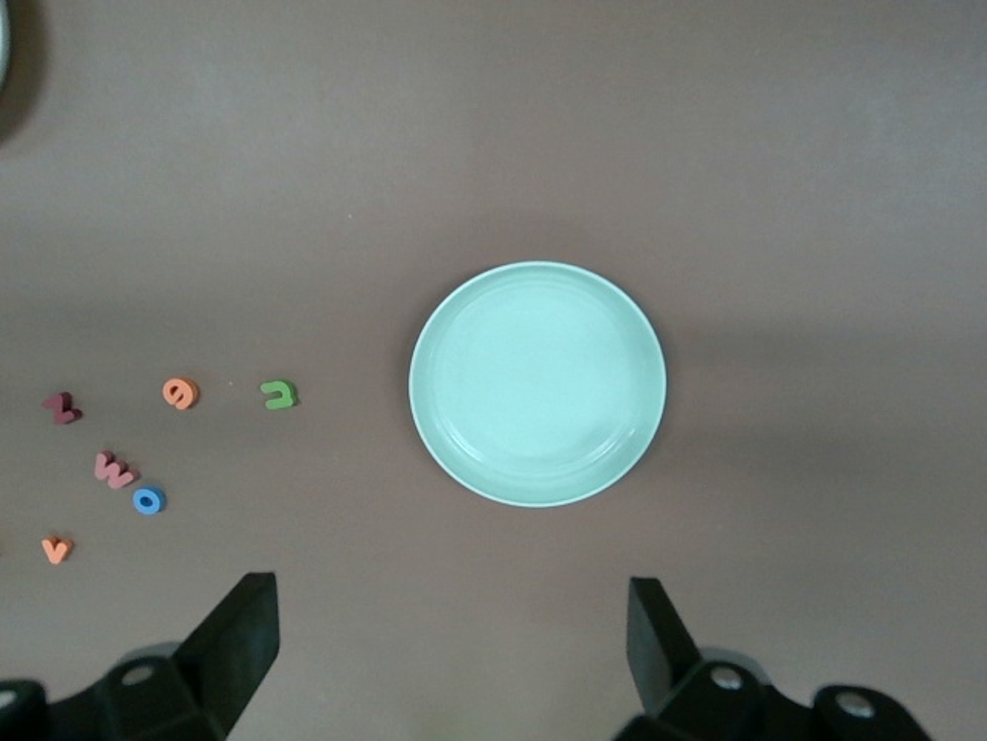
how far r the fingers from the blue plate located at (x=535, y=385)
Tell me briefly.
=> Around 323 mm to the blue plate located at (x=535, y=385).
